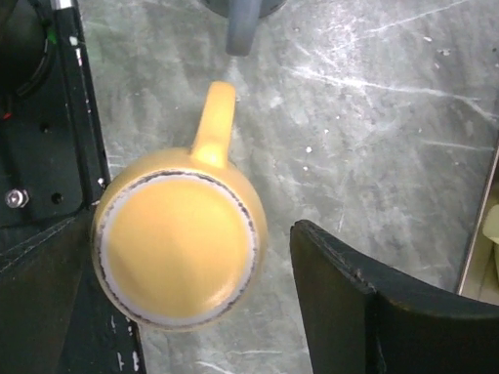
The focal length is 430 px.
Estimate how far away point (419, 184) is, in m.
0.252
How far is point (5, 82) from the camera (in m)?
0.219
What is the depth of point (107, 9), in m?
0.249
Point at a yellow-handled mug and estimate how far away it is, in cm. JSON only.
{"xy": [180, 231], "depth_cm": 14.2}
